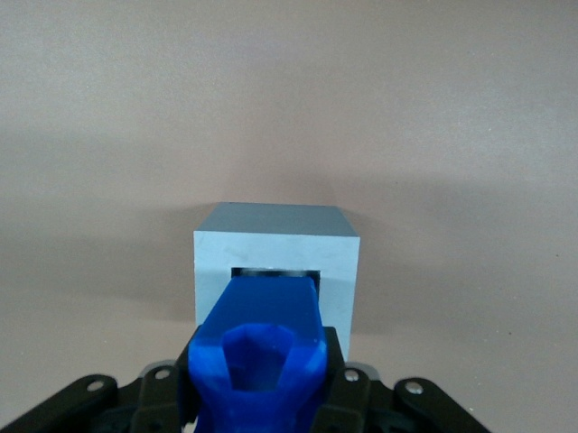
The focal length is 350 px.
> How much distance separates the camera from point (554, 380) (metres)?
0.317
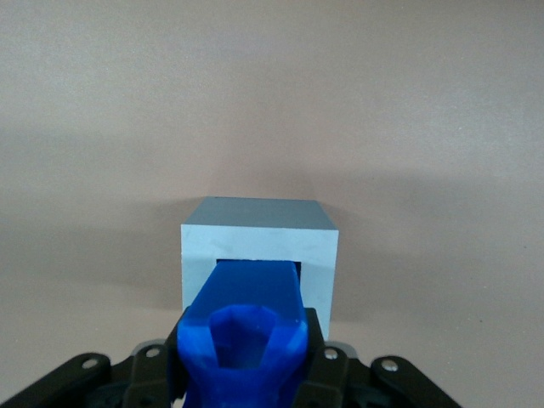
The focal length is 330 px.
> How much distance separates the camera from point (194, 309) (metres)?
0.124
